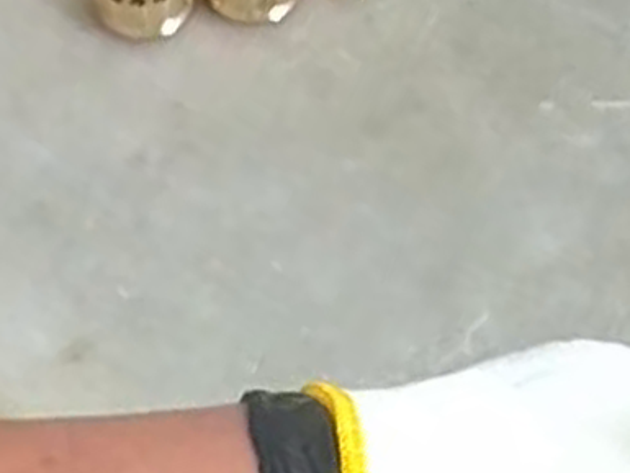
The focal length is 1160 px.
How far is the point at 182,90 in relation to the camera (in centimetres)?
43.6

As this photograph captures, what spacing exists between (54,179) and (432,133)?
0.459 ft

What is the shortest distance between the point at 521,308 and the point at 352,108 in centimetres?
9.8

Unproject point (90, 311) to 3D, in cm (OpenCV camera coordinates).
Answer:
(-7.7, 2.6, 39.6)

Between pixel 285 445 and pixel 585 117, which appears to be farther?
pixel 585 117

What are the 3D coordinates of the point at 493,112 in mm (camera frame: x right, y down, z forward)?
(67, -47, 439)

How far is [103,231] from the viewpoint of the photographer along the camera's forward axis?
16.11 inches

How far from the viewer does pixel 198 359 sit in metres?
0.39

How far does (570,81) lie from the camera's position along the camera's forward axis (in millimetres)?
446

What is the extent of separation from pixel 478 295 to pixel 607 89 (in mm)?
102

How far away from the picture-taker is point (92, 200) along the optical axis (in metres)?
0.41

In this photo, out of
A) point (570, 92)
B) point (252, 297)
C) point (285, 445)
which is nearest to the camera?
point (285, 445)

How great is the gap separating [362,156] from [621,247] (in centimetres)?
10.0

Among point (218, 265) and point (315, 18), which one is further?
point (315, 18)

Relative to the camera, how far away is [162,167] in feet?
1.38

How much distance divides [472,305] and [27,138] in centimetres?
17.1

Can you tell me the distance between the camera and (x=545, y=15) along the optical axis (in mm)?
457

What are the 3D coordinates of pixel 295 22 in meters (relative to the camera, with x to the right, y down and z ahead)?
(-0.008, -0.084, 0.454)

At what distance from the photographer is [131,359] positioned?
391 mm

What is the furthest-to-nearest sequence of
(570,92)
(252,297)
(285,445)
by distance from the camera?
1. (570,92)
2. (252,297)
3. (285,445)

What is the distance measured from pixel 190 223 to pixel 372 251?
66mm

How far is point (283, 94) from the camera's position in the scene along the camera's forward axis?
438 millimetres
